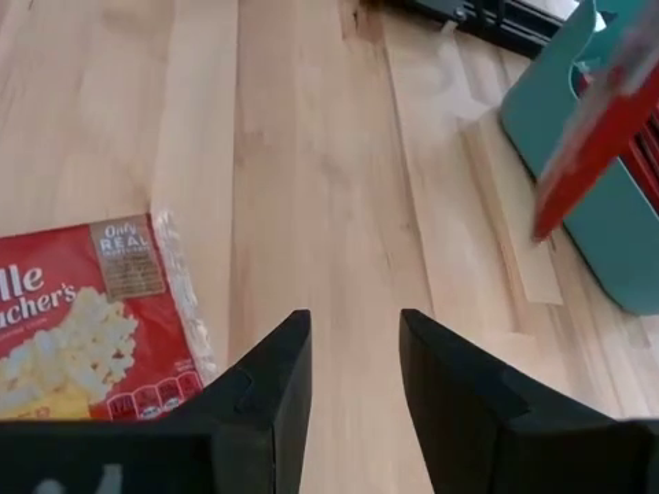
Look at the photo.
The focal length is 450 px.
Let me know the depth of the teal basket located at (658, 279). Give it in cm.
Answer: 34.0
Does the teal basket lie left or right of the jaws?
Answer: right
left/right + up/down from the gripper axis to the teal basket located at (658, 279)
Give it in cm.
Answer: right by 25.2; down by 8.5
